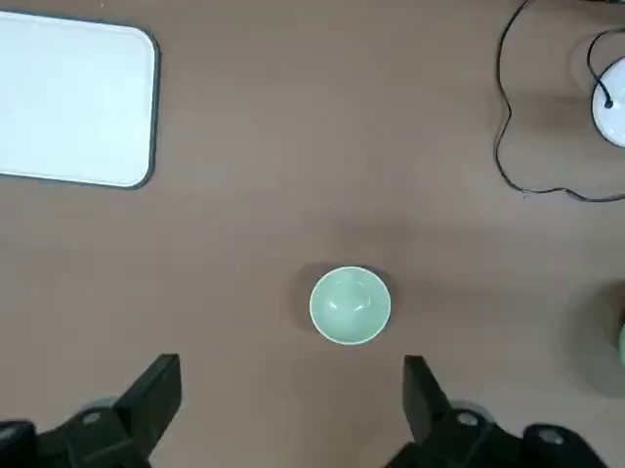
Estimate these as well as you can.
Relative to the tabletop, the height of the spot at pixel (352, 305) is 18 mm.
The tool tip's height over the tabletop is 452 mm.
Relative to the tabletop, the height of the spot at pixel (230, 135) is 0 mm.
